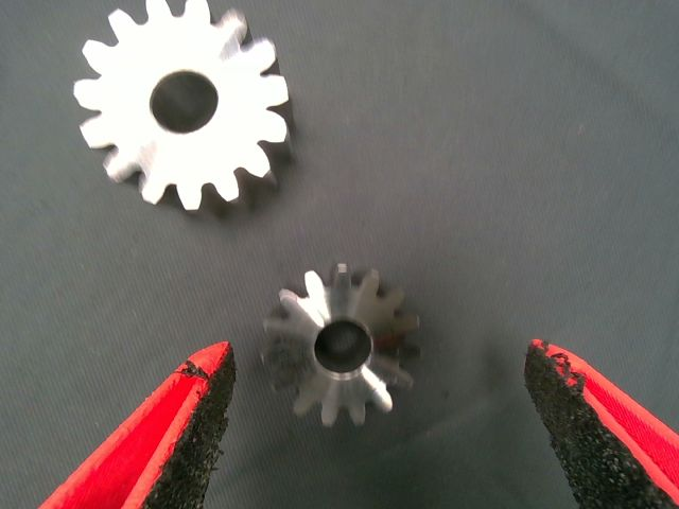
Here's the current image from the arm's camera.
Question: what's the real distance the smaller gear near (342,344) to the larger gear near (183,105)
(A) 0.04m (B) 0.08m (C) 0.02m
Answer: B

Question: The smaller gear near (342,344) — depth?
(A) 0.06m (B) 0.12m
Answer: B

Question: For this image, is the camera closer to the point at (658,440) or not, when compared with the point at (141,72)?
(A) No (B) Yes
Answer: B

Question: please estimate depth for the larger gear near (183,105)
(A) 0.16m (B) 0.10m
Answer: B

Question: Is the point at (301,260) at a shallower depth than the point at (303,333)?
(A) Yes (B) No
Answer: B

Question: What is the depth value of the point at (62,402)?
(A) 0.12m (B) 0.07m
Answer: A

